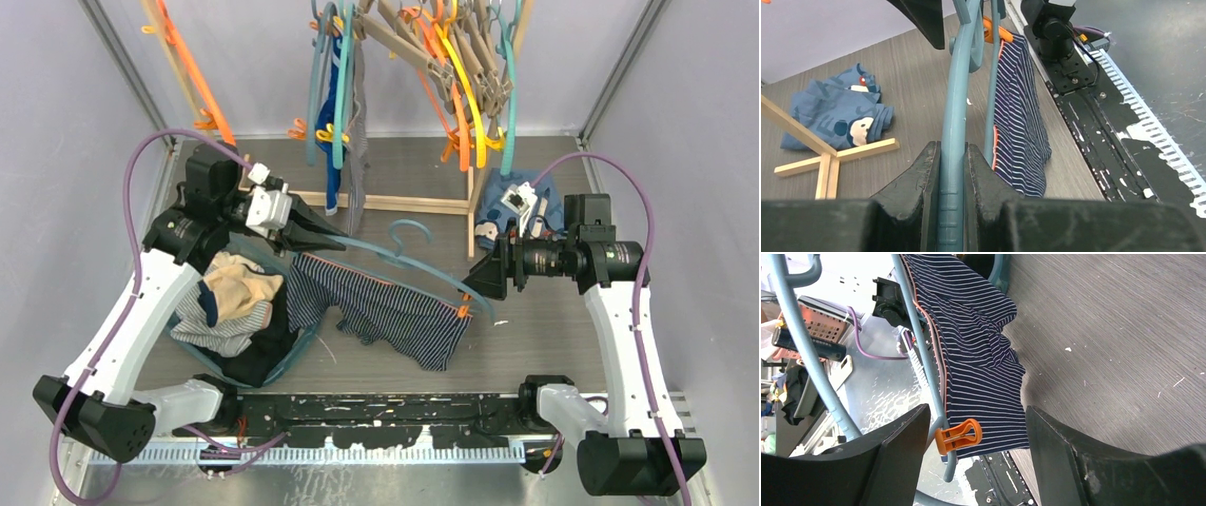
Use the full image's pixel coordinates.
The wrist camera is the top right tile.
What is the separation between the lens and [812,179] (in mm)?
595

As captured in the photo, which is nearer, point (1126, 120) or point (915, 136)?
point (1126, 120)

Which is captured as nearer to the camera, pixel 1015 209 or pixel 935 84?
pixel 1015 209

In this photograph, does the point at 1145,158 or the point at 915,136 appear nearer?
the point at 1145,158

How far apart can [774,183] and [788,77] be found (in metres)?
0.320

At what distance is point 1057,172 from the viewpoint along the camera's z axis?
50.7cm

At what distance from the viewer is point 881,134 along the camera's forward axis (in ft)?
2.027

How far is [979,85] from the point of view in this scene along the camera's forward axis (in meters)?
0.632

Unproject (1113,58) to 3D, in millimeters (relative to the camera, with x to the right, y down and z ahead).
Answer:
(243, -129, 597)

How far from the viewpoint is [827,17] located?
73.8cm

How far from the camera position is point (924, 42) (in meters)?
0.738

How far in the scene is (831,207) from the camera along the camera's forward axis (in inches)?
1.29

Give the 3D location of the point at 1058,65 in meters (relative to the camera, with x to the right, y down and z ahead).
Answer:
(0.142, -0.116, 0.600)

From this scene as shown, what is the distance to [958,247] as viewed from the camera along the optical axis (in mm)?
108

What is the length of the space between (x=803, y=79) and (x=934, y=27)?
1.921 feet

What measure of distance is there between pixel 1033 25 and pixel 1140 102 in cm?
22.1

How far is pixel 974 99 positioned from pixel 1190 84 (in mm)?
369

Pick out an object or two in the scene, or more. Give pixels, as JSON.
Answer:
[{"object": "teal hanger", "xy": [954, 119]}]
